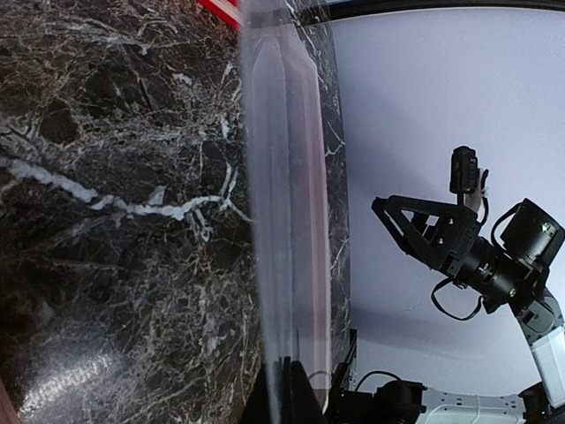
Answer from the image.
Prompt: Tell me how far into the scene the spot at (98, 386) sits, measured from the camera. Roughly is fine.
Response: 10 centimetres.

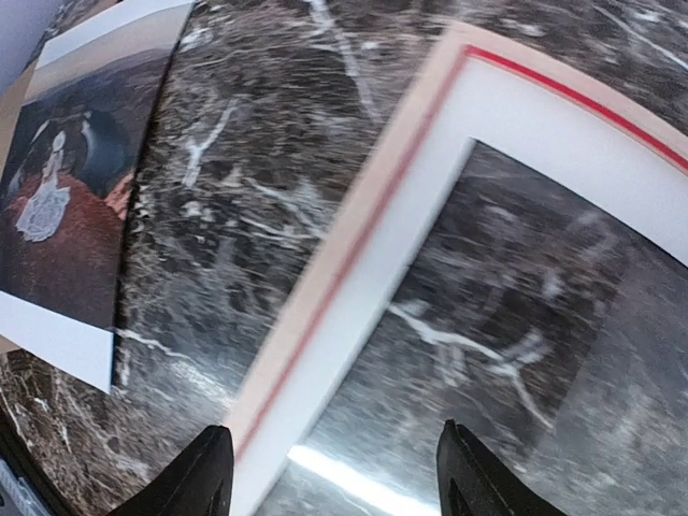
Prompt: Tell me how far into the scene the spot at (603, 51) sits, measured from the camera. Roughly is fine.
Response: 17 centimetres.

